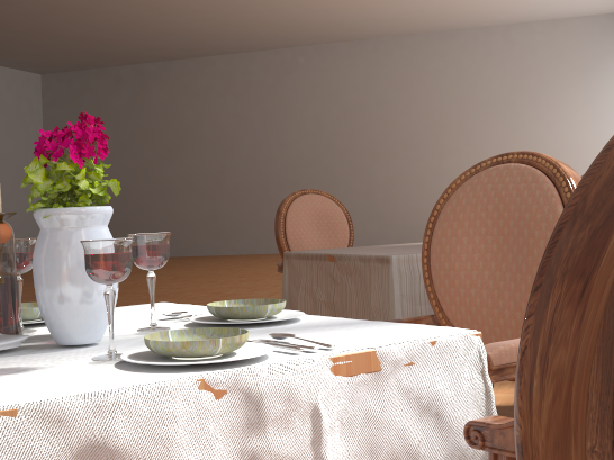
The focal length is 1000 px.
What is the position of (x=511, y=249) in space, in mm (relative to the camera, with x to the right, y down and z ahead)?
(374, 34, 1868)

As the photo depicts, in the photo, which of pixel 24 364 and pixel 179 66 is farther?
pixel 179 66

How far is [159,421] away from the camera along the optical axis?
3.19 ft

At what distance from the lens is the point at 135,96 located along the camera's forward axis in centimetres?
2032

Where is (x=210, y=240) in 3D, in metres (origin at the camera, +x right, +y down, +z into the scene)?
(-1.93, 0.20, 19.94)

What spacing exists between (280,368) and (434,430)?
0.79 ft

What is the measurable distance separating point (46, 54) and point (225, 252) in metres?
5.19

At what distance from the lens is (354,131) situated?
18994mm

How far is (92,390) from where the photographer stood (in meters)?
0.94

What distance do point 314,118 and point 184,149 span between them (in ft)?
9.12

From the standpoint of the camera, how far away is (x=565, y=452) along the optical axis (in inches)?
20.1

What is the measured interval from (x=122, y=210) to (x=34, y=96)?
10.2 feet

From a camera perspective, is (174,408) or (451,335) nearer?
(174,408)

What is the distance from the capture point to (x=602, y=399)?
1.66 feet

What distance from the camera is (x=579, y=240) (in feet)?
1.68

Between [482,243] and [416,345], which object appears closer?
[416,345]

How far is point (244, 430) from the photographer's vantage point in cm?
104

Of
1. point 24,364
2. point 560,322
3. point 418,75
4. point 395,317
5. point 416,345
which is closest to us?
point 560,322

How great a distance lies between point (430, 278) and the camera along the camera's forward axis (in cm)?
202

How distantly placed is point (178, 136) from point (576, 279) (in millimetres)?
19847

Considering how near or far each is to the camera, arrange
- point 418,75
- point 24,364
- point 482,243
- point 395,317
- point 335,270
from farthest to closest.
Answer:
point 418,75 > point 335,270 > point 395,317 > point 482,243 > point 24,364

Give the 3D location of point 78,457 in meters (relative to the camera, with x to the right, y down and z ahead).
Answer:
(-0.21, 0.21, 0.92)

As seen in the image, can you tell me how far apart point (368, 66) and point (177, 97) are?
399cm
